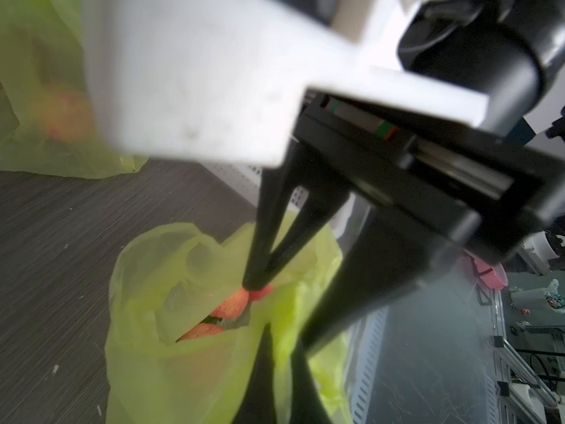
what depth is pixel (458, 89) at Answer: 6.7 cm.
Given 13 cm, is pixel (93, 259) nearer the camera than that? (yes/no) Answer: No.
Tell me how far into the scene pixel (173, 199) sits, measured from the camera. Answer: 34.3 cm.
I wonder if pixel (64, 67) is further away from the camera than pixel (299, 386). (yes/no) Answer: Yes.
Compute the depth of pixel (297, 341) in camera coordinates. Answer: 8.2 cm.
What's the spatial distance between pixel (93, 259) and pixel (458, 89)? Answer: 34.7 cm.
Next, the distance between pixel (297, 341) and pixel (94, 270). Answer: 28.9 cm.
What's the distance from my viewpoint to pixel (94, 270)? Answer: 26.7 cm.
